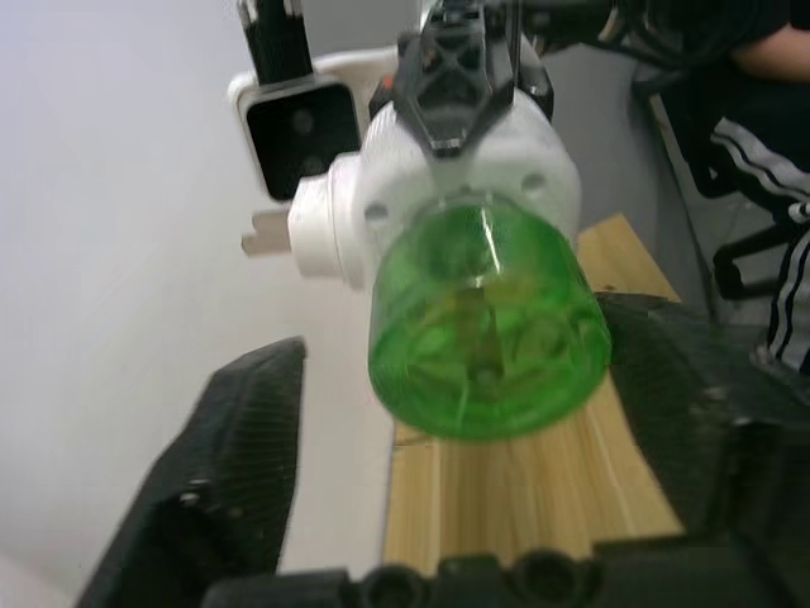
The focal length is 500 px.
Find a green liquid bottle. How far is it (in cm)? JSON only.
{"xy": [490, 345], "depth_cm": 9.4}
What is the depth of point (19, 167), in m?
0.277
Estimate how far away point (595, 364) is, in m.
0.092
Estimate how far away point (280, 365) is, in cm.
9.5
